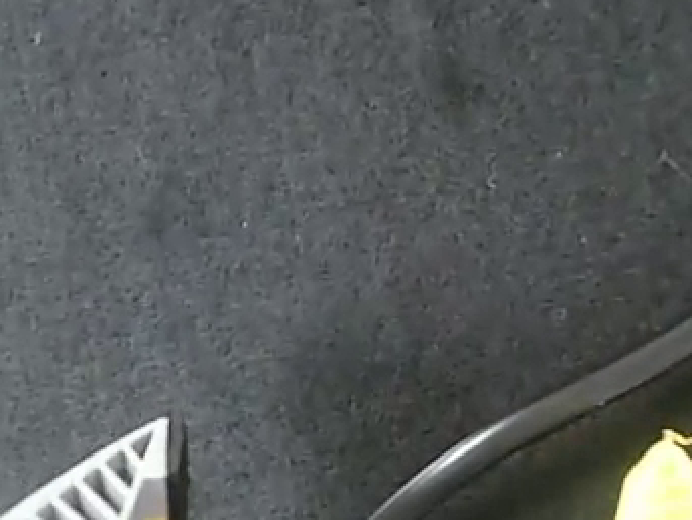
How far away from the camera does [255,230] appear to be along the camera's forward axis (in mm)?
157

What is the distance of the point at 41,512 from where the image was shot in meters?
0.101

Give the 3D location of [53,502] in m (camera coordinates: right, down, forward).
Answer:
(-0.034, 0.028, 0.103)

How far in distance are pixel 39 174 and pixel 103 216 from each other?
0.052 ft

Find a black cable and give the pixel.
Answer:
(507, 440)

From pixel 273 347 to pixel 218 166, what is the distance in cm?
3.3

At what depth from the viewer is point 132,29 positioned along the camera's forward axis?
6.57 inches

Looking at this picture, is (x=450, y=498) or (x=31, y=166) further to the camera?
(x=31, y=166)

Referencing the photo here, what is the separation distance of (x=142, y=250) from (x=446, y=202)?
53 mm

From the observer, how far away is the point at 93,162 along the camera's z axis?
0.164m

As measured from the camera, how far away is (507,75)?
6.08 inches

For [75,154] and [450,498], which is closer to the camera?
[450,498]

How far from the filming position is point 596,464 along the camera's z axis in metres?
0.142

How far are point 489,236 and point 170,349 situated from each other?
56mm

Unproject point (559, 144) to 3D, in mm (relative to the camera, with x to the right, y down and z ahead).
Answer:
(33, -18, 151)

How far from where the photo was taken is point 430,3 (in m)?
0.158

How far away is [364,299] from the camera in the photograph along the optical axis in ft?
0.498
